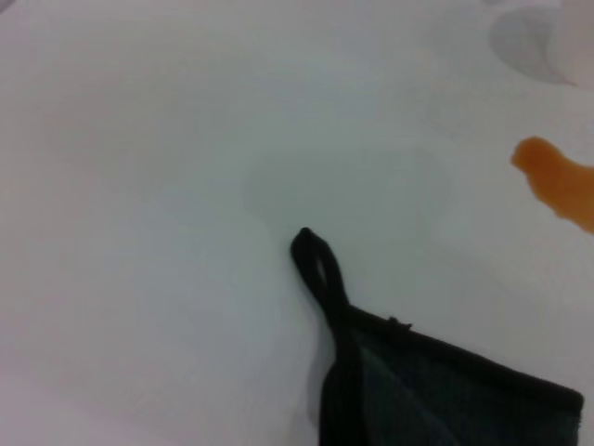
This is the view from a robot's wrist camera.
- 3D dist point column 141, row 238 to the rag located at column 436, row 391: 0.14 meters
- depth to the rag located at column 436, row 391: 0.21 meters
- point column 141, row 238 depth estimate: 0.26 meters
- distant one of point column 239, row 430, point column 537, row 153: point column 537, row 153
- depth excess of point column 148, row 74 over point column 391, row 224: 0.06 meters
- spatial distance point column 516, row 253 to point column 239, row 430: 0.14 meters
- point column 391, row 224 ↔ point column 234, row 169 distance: 0.08 meters
